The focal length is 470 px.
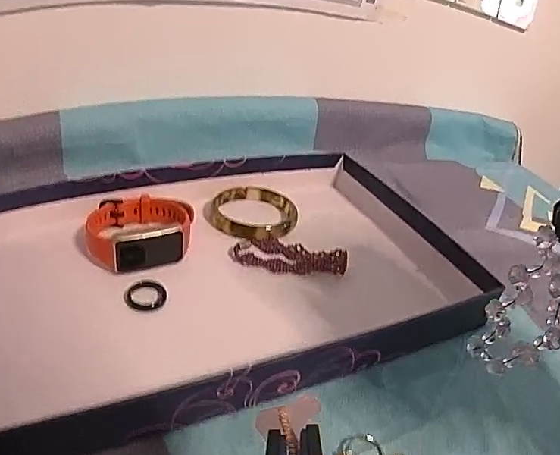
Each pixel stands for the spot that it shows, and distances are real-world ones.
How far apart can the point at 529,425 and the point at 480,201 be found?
0.904 ft

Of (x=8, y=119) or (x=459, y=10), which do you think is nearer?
(x=8, y=119)

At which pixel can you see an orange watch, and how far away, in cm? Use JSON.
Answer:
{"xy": [139, 232], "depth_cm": 26.0}

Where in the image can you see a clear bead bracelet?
[527, 319]

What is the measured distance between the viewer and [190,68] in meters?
0.417

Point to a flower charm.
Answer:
(289, 419)

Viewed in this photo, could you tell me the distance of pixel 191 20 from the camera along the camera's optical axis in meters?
0.392

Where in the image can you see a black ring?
[145, 296]

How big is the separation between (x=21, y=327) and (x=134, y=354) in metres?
0.066

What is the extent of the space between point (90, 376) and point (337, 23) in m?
0.416

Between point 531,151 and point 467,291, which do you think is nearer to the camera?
point 467,291

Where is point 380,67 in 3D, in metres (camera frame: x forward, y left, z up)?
(0.514, -0.114, 0.189)

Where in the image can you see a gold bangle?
(254, 211)

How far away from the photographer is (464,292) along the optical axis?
29.0 cm

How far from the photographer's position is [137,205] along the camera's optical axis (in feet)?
0.999

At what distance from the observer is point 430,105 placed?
579 millimetres

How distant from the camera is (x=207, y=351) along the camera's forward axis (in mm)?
224

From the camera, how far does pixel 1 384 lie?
0.182 meters

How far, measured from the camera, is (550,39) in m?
0.615

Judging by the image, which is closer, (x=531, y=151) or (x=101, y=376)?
(x=101, y=376)

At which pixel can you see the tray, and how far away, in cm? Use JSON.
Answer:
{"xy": [171, 425], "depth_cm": 17.8}

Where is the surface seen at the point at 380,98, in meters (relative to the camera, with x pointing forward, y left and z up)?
(0.537, -0.118, 0.158)

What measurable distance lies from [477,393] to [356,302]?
9.1 centimetres
